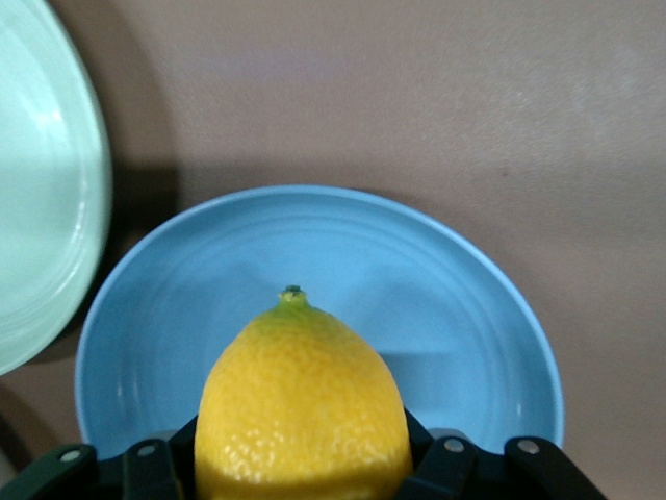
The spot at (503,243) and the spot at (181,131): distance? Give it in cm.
13.7 cm

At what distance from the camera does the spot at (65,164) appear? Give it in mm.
158 mm

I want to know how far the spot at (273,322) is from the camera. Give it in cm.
11.1 cm

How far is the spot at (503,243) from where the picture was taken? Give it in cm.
16.0 cm

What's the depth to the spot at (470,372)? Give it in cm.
16.1 cm

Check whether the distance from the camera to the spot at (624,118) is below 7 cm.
no

